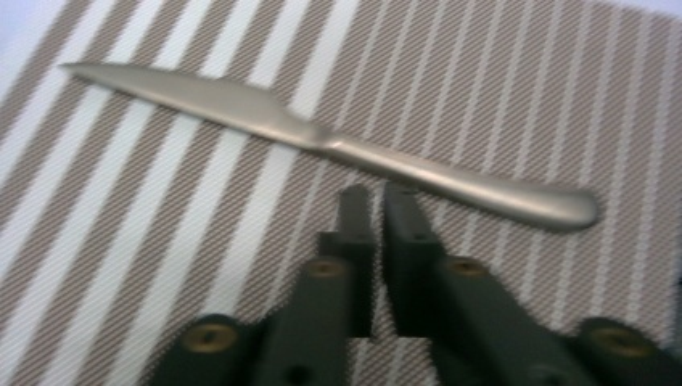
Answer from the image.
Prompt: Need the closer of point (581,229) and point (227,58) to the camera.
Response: Should be point (581,229).

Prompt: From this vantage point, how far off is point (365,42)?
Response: It's roughly 15.9 cm from the lens.

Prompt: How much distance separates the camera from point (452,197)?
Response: Roughly 13.6 cm from the viewpoint.

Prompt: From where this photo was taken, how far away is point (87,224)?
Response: 14.0 cm or so.

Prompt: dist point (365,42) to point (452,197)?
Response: Straight line: 8.0 cm.

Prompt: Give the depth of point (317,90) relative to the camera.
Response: About 15.3 cm.

